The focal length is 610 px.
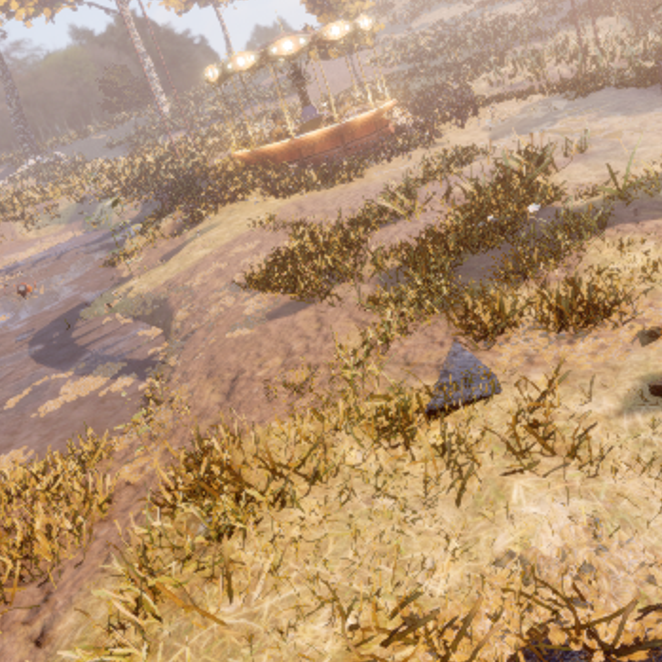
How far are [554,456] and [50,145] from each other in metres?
71.3

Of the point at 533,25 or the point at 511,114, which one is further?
the point at 533,25

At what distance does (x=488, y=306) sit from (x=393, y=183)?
9.06 metres

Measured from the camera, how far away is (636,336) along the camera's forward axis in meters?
6.39

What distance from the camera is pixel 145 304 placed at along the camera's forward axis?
14.8 m

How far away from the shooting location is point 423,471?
5621mm

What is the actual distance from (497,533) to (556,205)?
7.68m

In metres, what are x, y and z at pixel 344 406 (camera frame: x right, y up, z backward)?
(0.16, -0.79, -7.05)

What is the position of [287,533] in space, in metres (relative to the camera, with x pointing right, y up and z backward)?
(-0.34, -1.55, -5.13)

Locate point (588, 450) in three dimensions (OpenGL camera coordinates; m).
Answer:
(2.11, -0.93, -5.11)

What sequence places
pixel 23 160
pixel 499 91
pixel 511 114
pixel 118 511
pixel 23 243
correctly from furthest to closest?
1. pixel 23 160
2. pixel 23 243
3. pixel 499 91
4. pixel 511 114
5. pixel 118 511

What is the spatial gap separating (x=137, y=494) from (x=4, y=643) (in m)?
1.99

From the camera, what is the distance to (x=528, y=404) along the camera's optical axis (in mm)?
5522

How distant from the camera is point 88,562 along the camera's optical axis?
250 inches

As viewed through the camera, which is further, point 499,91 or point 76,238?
point 76,238

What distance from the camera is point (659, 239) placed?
8.20 meters

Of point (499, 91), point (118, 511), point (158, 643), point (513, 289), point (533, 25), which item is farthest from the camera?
point (533, 25)

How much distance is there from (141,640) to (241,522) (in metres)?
1.02

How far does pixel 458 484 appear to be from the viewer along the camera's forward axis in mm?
5322

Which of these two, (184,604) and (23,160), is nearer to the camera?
(184,604)

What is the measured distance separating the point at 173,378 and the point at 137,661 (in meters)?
5.67

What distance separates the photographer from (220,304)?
39.0 feet

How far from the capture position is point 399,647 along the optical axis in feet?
13.3
